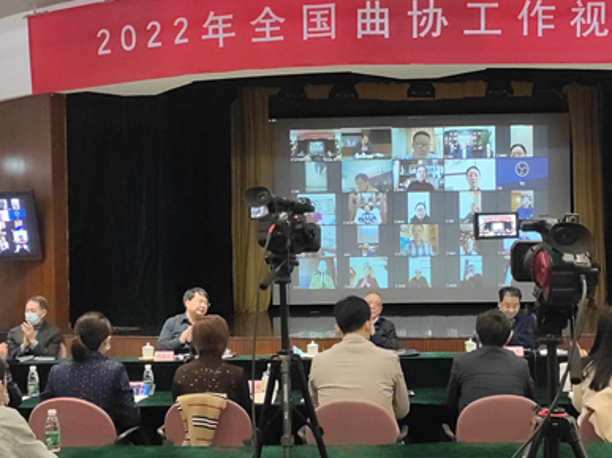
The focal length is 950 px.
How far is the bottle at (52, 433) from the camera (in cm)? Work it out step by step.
Edges: (52, 408), (52, 451)
Actual size ≈ 18.7 cm
Size in pixels = 451 - 408 = 43 px
Depth = focal length · actual size / size in pixels = 950 · 18.7 / 43 = 413.1 cm
